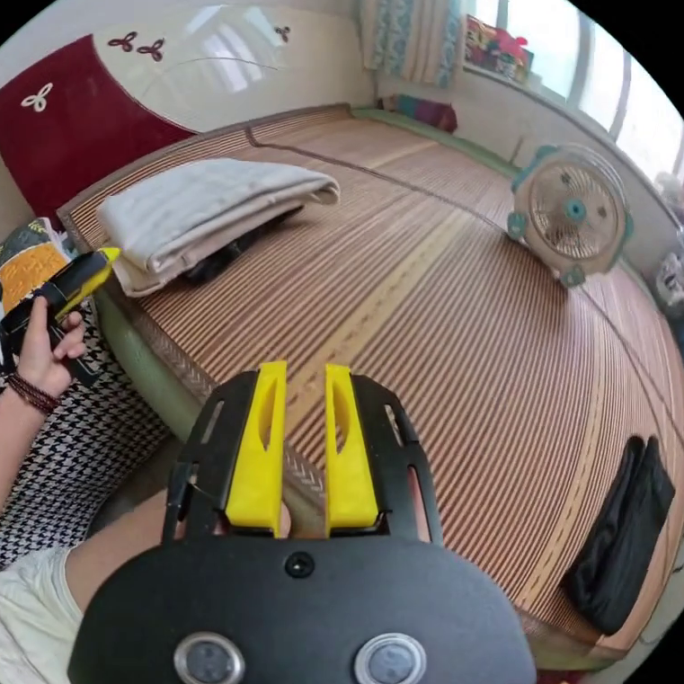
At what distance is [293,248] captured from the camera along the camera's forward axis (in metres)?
0.401

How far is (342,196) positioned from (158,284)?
0.415 metres

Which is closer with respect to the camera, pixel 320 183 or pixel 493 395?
pixel 493 395

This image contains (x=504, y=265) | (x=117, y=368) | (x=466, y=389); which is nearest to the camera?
(x=466, y=389)

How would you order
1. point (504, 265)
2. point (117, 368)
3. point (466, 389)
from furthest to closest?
point (504, 265) → point (117, 368) → point (466, 389)

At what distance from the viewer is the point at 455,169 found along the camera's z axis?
0.725 m

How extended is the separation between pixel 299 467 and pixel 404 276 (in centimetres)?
30.6

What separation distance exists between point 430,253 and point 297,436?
36.9cm

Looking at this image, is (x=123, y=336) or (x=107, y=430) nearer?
(x=123, y=336)

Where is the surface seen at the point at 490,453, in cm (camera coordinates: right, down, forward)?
(18.3, 12.6, 25.8)

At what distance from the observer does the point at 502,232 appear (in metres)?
0.520

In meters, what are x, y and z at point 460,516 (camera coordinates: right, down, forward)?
(0.137, 0.183, 0.218)

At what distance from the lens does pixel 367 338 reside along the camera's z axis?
316mm

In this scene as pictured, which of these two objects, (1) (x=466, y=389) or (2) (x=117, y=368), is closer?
(1) (x=466, y=389)

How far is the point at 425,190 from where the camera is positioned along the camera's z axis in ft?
1.886

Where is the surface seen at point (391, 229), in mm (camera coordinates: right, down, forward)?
(95, -209, 449)

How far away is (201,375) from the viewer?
10.82 inches

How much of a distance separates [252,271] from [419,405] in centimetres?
30.3

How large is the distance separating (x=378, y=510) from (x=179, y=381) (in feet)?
0.993

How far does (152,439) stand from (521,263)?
0.994 meters

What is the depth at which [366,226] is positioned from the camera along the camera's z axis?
447 mm

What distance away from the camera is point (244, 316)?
320 mm

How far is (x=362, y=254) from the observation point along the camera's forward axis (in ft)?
1.312
